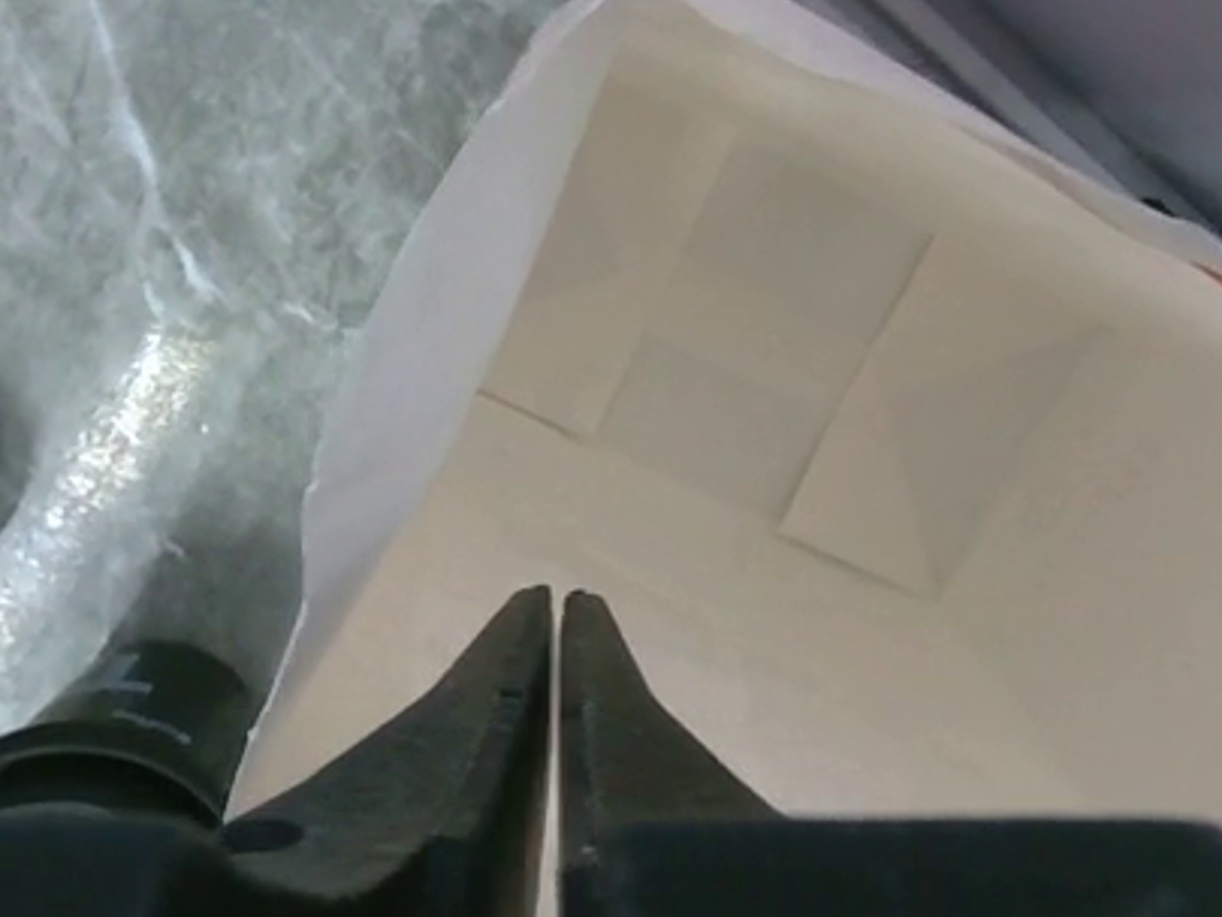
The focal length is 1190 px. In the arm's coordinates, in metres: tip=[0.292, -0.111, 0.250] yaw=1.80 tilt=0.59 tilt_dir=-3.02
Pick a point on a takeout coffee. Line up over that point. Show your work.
Takeout coffee: at (128, 719)
Where the gripper would land: (536, 321)
Gap right in the image ~ -0.115 m
Gap up in the image ~ -0.095 m
Image right, in the arm's axes = (cos(yaw), sin(yaw)) = (cos(1.80), sin(1.80)) = (-0.227, 0.974)
Image up, in the arm's axes = (-sin(yaw), cos(yaw)) = (-0.974, -0.227)
Move = gap right * image right + gap up * image up = -0.115 * (-0.227, 0.974) + (-0.095) * (-0.974, -0.227) = (0.119, -0.090) m
Goal = tip + move = (0.292, -0.111) + (0.119, -0.090) = (0.411, -0.201) m
Distance to move = sqrt(0.119**2 + (-0.090)**2) = 0.149 m
Already lined up (within 0.02 m)? 0.149 >= 0.02, so no
